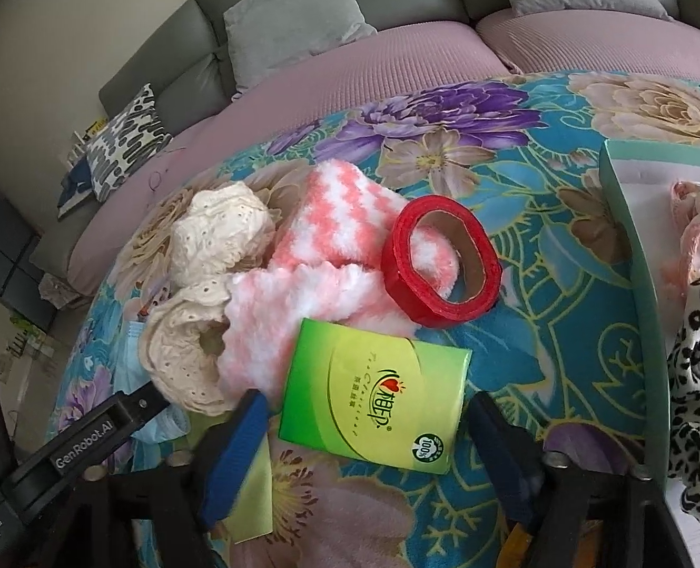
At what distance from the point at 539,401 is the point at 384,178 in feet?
0.578

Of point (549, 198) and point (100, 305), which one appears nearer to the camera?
point (549, 198)

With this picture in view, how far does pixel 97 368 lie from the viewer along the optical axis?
27.5cm

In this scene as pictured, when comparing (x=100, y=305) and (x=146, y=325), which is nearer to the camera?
(x=146, y=325)

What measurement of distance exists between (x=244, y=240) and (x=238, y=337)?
5.0cm

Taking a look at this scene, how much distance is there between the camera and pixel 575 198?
0.145 m

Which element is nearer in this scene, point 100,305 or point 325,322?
point 325,322

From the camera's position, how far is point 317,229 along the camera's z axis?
13.6cm

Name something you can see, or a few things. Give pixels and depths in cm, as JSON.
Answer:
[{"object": "pink-and-white fluffy sock", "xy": [306, 298], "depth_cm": 12.3}, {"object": "green tissue pack", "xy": [375, 398], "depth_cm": 10.3}]

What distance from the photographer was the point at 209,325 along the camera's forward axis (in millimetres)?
138

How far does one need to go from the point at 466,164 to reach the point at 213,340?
185 mm

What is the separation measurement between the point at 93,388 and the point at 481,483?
373 mm

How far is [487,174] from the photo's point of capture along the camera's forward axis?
18.3 cm

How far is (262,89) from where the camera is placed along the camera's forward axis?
606 mm

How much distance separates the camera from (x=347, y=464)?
0.125m

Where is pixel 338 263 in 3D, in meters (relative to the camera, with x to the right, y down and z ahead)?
(-0.005, -0.008, 0.132)

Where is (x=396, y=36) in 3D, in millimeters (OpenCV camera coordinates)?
(86, -510, 515)

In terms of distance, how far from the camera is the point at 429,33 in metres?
0.479
